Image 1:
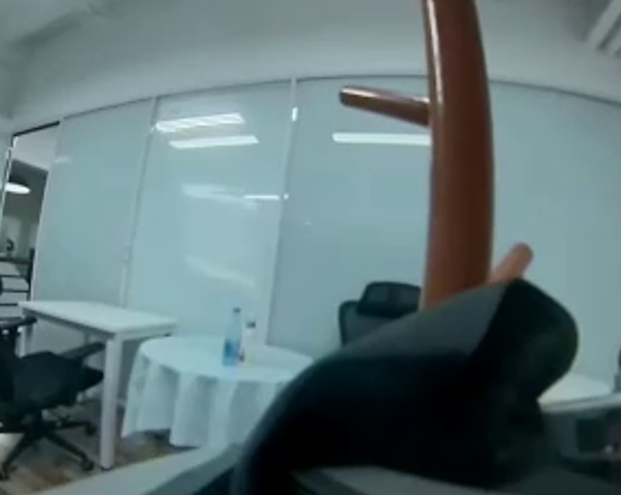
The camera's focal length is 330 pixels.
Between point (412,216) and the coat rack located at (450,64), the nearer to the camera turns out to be the coat rack located at (450,64).
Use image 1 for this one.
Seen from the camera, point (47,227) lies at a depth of 7.9 ft.
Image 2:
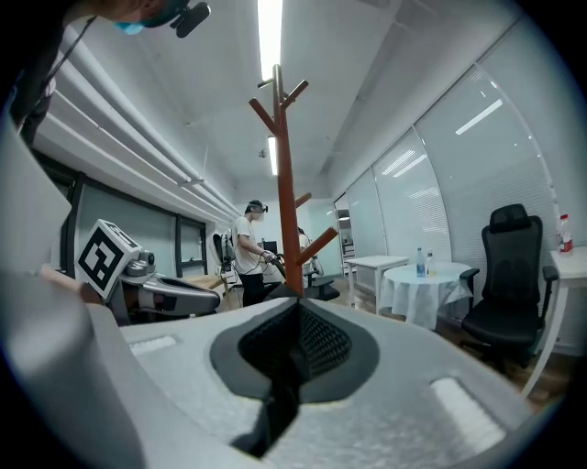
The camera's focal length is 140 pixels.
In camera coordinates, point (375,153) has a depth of 6.9 ft.
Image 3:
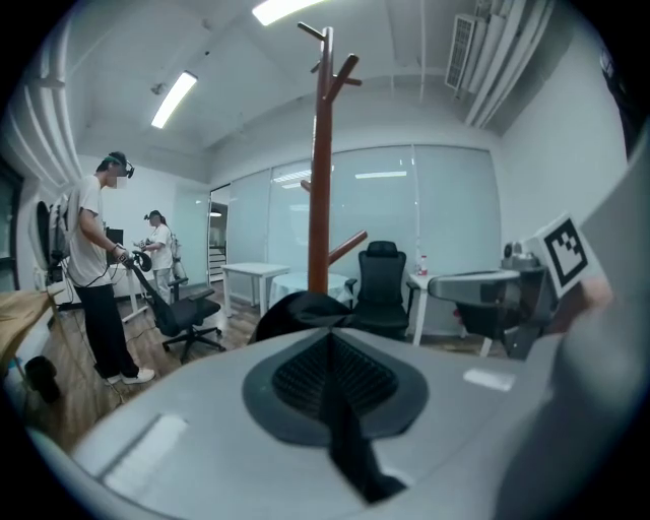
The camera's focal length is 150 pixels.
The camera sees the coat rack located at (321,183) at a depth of 0.7 ft.
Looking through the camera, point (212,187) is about 10.0 ft away.
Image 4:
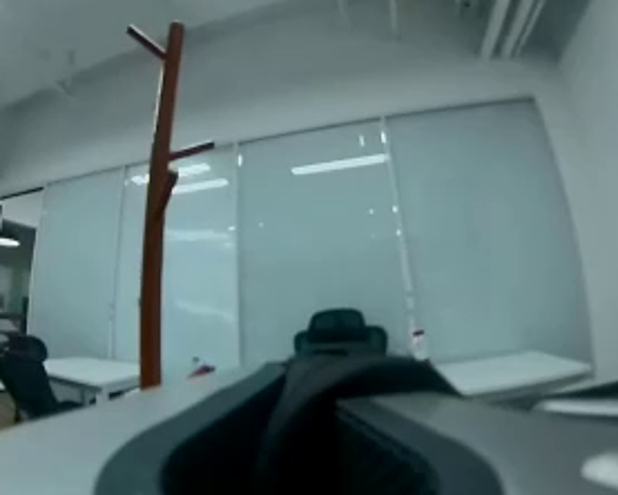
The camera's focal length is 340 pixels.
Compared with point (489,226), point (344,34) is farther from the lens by 1.3 ft.
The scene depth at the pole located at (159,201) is 1.6 ft.
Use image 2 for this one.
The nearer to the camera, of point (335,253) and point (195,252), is point (195,252).
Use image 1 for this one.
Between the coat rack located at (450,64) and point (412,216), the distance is 6.0 ft.
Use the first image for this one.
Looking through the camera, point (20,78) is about 9.3 ft away.
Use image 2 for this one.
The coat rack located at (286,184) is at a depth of 0.9 ft.
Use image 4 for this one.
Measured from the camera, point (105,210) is 8.7 ft away.
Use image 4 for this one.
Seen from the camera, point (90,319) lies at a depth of 8.2 ft.
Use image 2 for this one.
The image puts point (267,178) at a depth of 14.1 ft.
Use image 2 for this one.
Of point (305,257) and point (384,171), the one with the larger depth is point (384,171).
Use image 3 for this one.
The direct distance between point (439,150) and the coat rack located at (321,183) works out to 7.8 ft.
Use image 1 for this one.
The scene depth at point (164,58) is 7.9 ft.
